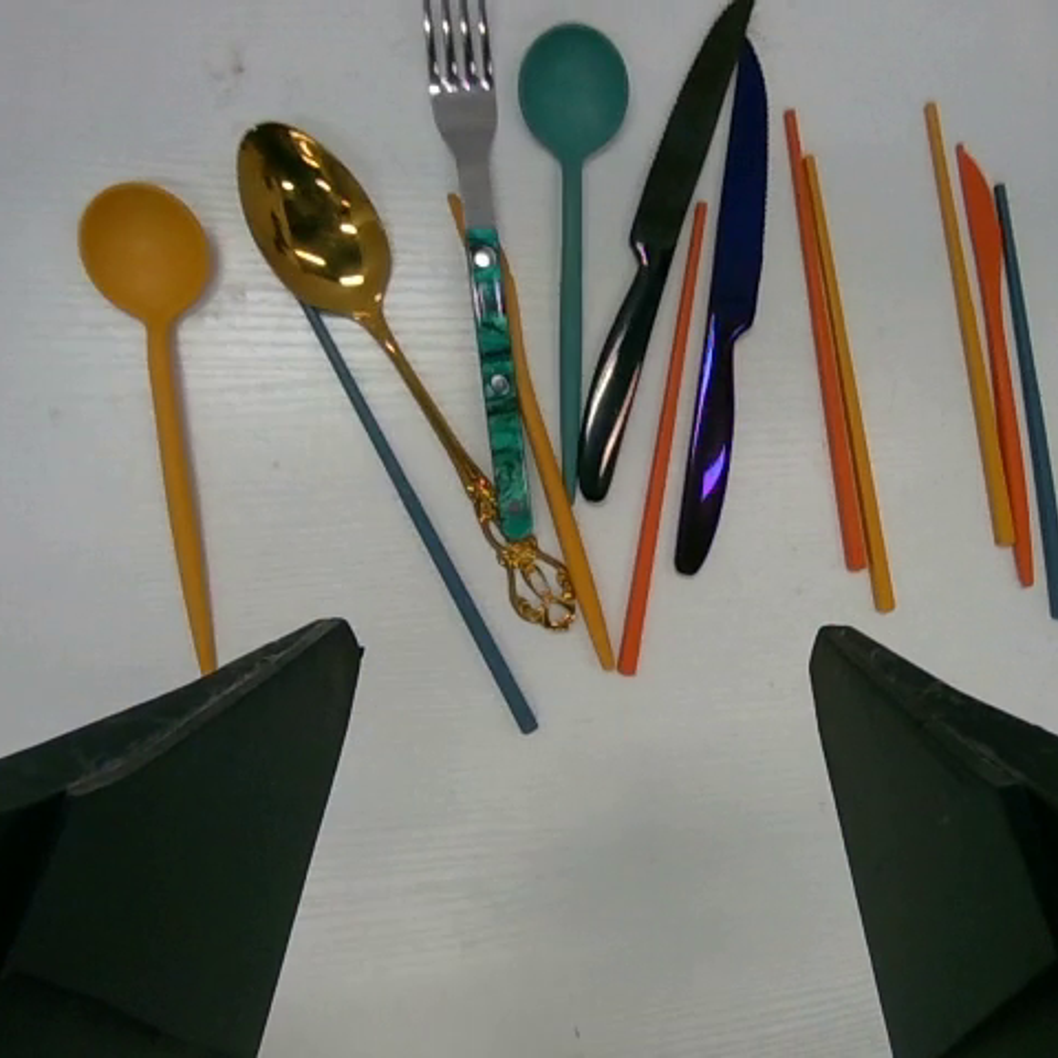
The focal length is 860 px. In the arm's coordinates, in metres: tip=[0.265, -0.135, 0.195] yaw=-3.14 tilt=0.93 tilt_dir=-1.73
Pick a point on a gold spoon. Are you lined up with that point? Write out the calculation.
Gold spoon: pixel (318, 230)
Where the gripper would land if lowered vertically: (503, 601)
Gap right in the picture ≈ -0.067 m
Gap up in the picture ≈ 0.128 m
Picture right, in the arm's axes = (cos(yaw), sin(yaw)) = (cos(-3.14), sin(-3.14)) = (-1.000, -0.002)
Picture up, in the arm's axes = (-sin(yaw), cos(yaw)) = (0.002, -1.000)
Move = gap right * picture right + gap up * picture up = -0.067 * (-1.000, -0.002) + 0.128 * (0.002, -1.000) = (0.067, -0.128) m
Target = tip + move = (0.265, -0.135) + (0.067, -0.128) = (0.332, -0.263) m
Length of the move = sqrt(0.067^2 + (-0.128)^2) = 0.144 m
Lined up (within 0.02 m)? 0.144 >= 0.02, so no
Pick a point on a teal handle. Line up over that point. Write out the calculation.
Teal handle: pixel (483, 247)
Where the gripper would land if lowered vertically: (503, 601)
Gap right in the picture ≈ -0.010 m
Gap up in the picture ≈ 0.130 m
Picture right, in the arm's axes = (cos(yaw), sin(yaw)) = (cos(-3.14), sin(-3.14)) = (-1.000, -0.002)
Picture up, in the arm's axes = (-sin(yaw), cos(yaw)) = (0.002, -1.000)
Move = gap right * picture right + gap up * picture up = -0.010 * (-1.000, -0.002) + 0.130 * (0.002, -1.000) = (0.010, -0.130) m
Target = tip + move = (0.265, -0.135) + (0.010, -0.130) = (0.275, -0.265) m
Length of the move = sqrt(0.010^2 + (-0.130)^2) = 0.130 m
Already lined up (within 0.02 m)? 0.130 >= 0.02, so no
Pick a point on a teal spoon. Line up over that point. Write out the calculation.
Teal spoon: pixel (571, 71)
Where the gripper would land if lowered vertically: (503, 601)
Gap right in the picture ≈ 0.021 m
Gap up in the picture ≈ 0.196 m
Picture right, in the arm's axes = (cos(yaw), sin(yaw)) = (cos(-3.14), sin(-3.14)) = (-1.000, -0.002)
Picture up, in the arm's axes = (-sin(yaw), cos(yaw)) = (0.002, -1.000)
Move = gap right * picture right + gap up * picture up = 0.021 * (-1.000, -0.002) + 0.196 * (0.002, -1.000) = (-0.021, -0.196) m
Target = tip + move = (0.265, -0.135) + (-0.021, -0.196) = (0.244, -0.331) m
Length of the move = sqrt((-0.021)^2 + (-0.196)^2) = 0.197 m
Already lined up (within 0.02 m)? 0.197 >= 0.02, so no
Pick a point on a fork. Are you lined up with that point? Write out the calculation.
Fork: pixel (459, 38)
Where the gripper would land if lowered vertically: (503, 601)
Gap right in the picture ≈ -0.020 m
Gap up in the picture ≈ 0.212 m
Picture right, in the arm's axes = (cos(yaw), sin(yaw)) = (cos(-3.14), sin(-3.14)) = (-1.000, -0.002)
Picture up, in the arm's axes = (-sin(yaw), cos(yaw)) = (0.002, -1.000)
Move = gap right * picture right + gap up * picture up = -0.020 * (-1.000, -0.002) + 0.212 * (0.002, -1.000) = (0.020, -0.212) m
Target = tip + move = (0.265, -0.135) + (0.020, -0.212) = (0.285, -0.347) m
Length of the move = sqrt(0.020^2 + (-0.212)^2) = 0.213 m
Lined up (within 0.02 m)? 0.213 >= 0.02, so no
